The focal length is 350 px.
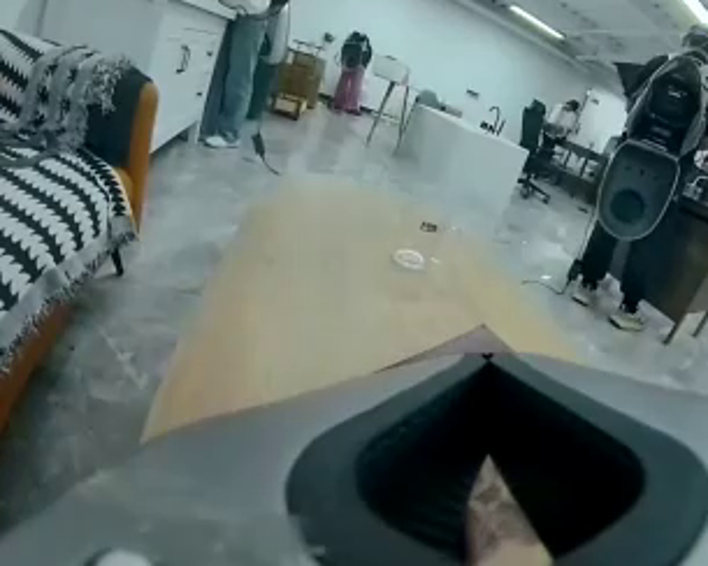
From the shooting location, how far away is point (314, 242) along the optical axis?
0.568 meters

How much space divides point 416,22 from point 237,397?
4.721m

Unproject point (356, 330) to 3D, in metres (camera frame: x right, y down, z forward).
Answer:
(0.002, 0.053, 0.417)

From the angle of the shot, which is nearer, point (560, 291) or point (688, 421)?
point (688, 421)

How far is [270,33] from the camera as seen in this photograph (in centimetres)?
185.1

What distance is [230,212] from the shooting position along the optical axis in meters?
1.499

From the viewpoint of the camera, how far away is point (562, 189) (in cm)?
396.4

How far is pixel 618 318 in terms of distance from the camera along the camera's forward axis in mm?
1463

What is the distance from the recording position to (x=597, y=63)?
328.3cm

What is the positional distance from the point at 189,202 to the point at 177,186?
0.151 metres

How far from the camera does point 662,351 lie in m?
1.332

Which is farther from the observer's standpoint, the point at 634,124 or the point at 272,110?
the point at 272,110

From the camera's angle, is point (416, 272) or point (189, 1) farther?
point (189, 1)

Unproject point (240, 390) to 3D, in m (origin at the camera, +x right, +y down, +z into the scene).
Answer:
(-0.097, 0.091, 0.319)

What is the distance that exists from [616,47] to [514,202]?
2789mm

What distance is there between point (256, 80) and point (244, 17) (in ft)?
2.100

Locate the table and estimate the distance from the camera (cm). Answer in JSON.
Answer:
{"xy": [302, 291], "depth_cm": 45.7}

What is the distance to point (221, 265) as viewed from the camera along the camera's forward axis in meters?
0.460
